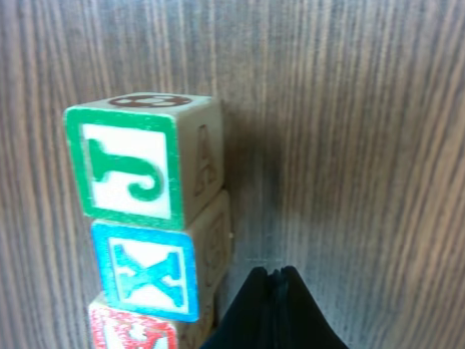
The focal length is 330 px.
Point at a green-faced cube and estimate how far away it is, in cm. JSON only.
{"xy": [145, 136], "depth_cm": 7.5}
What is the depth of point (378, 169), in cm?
9.7
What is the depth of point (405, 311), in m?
0.11
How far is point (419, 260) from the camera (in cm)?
10.5
